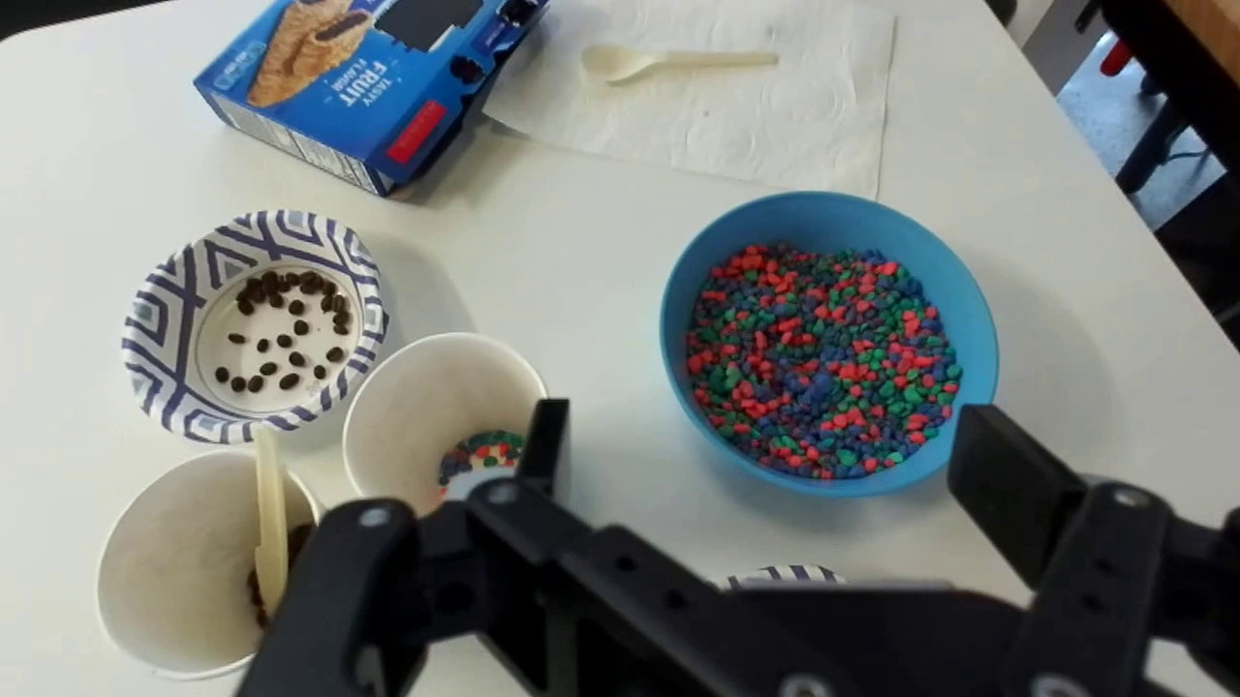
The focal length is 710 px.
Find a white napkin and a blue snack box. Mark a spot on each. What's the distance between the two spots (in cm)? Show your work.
White napkin: at (777, 127), depth ≈ 50.4 cm
Blue snack box: at (346, 80), depth ≈ 46.5 cm
Offset in the image plane ≈ 29.1 cm
Depth offset = 50.4 - 46.5 = 3.9 cm
Straight-line distance = √(offset in the image plane² + depth offset²) = √(29.1² + 3.9²) = 29.4 cm
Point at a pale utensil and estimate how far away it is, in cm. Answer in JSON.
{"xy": [617, 64], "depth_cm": 51.9}
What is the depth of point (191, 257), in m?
0.420
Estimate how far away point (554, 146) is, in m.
0.496
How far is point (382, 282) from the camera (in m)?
0.455
